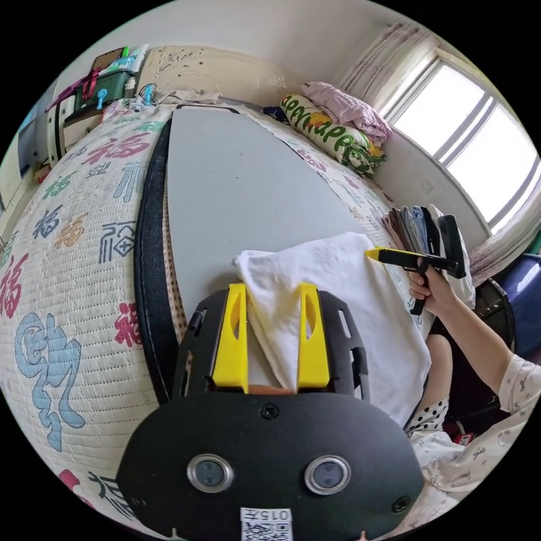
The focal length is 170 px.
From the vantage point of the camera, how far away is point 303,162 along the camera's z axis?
2.519 ft

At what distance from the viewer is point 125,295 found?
8.09 inches

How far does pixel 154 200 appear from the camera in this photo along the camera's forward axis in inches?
12.00

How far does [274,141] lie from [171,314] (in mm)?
1049

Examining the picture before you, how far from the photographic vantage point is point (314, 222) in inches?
18.14

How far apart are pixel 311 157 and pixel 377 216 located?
0.604 metres

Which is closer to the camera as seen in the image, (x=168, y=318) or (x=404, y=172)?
(x=168, y=318)

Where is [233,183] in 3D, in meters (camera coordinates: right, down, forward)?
(-0.103, -0.245, 0.427)

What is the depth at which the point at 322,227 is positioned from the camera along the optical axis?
1.525 ft

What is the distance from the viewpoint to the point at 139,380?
0.157 meters

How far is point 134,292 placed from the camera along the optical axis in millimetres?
213

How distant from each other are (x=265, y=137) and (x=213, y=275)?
99.0 centimetres

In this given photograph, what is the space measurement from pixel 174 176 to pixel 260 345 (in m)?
0.454

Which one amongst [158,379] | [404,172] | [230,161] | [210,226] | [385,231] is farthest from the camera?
[404,172]

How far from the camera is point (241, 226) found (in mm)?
349

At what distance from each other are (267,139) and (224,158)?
0.500m

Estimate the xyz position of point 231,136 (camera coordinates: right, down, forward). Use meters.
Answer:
(-0.191, -0.660, 0.657)

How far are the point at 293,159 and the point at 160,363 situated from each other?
918 millimetres

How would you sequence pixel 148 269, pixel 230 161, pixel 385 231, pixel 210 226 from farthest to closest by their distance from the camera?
pixel 385 231, pixel 230 161, pixel 210 226, pixel 148 269

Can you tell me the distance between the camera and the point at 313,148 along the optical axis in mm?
1326

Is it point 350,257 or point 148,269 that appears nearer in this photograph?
point 148,269

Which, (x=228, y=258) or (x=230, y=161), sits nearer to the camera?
(x=228, y=258)

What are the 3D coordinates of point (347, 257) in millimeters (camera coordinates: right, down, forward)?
(177, -31, 358)
